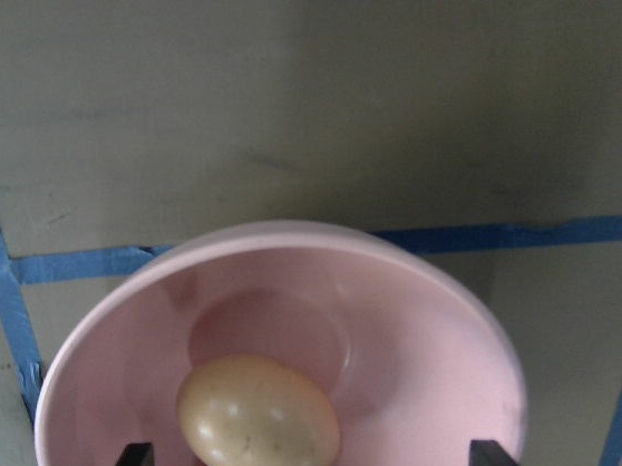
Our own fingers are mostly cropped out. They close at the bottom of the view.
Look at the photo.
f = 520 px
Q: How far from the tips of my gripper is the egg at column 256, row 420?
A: 19 millimetres
